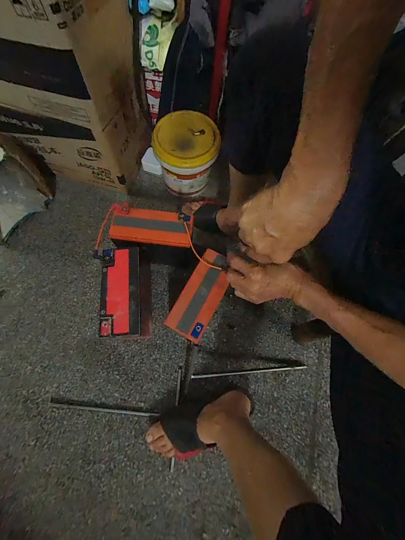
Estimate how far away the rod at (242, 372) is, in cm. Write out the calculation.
Edge pixels: (191, 377), (306, 366)
True size ≈ 26.6 cm
Size in pixels = √((306 - 191)² + (377 - 366)²) = 116 px
Focal length ≈ 230 px
Depth = focal length × true size / size in pixels = 230 × 26.6 / 116 = 52.7 cm
